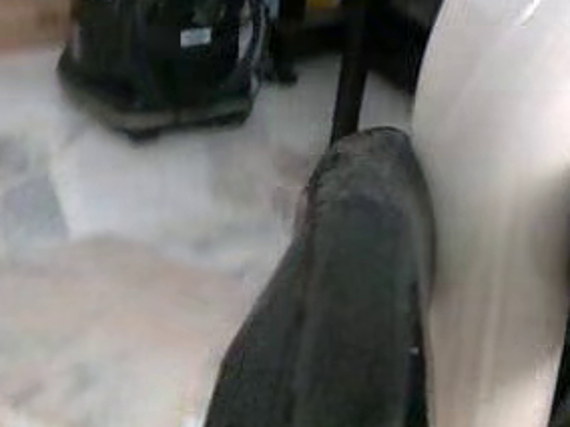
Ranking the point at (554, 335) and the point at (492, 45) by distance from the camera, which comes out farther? point at (554, 335)
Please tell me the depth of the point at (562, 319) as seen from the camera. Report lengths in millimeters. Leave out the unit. 95
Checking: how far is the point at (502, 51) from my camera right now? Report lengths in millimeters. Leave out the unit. 74
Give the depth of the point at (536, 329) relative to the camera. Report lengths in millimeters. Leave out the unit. 95
